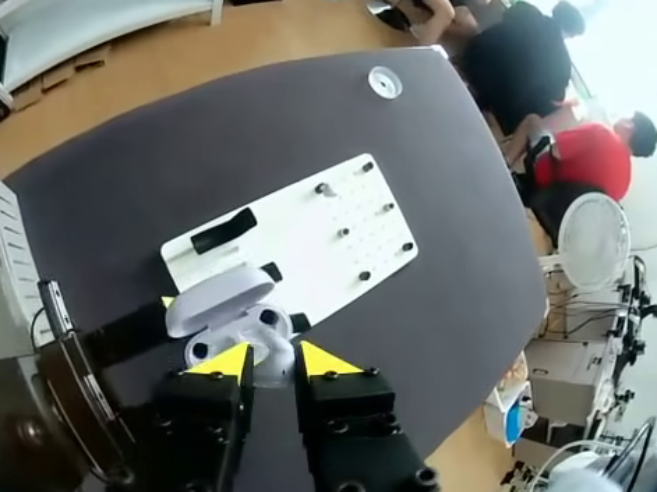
please estimate depth for the spot at (214, 131)
Use cm.
=> I'd say 32.1 cm.
How far back from the lens is the spot at (251, 328), in cm?
=> The camera is 11.7 cm from the spot at (251, 328).
From this vantage point, how far off is the spot at (332, 388), in cm?
=> Close to 8.0 cm.
How far is the spot at (209, 370) from me, looking through this camera, in cm?
=> It's about 8.3 cm away.
